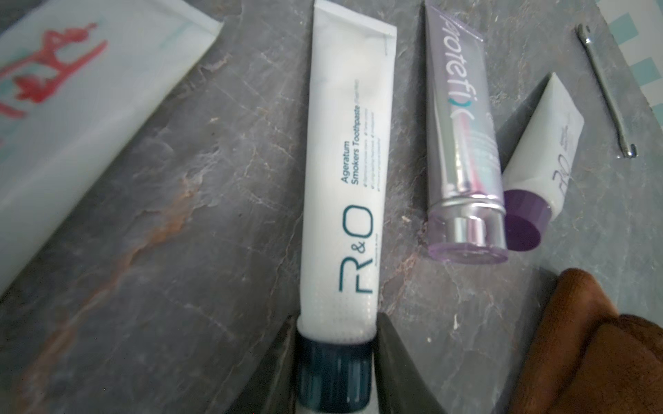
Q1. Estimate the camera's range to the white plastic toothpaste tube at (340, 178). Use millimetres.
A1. 92 millimetres

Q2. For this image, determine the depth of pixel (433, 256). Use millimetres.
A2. 122 millimetres

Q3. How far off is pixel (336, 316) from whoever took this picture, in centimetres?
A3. 7.7 centimetres

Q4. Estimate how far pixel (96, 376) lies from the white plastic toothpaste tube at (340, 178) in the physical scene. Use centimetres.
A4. 10.0 centimetres

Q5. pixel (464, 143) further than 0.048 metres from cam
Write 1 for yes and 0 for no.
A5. 1

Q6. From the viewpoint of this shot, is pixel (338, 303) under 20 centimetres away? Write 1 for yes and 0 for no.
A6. 1

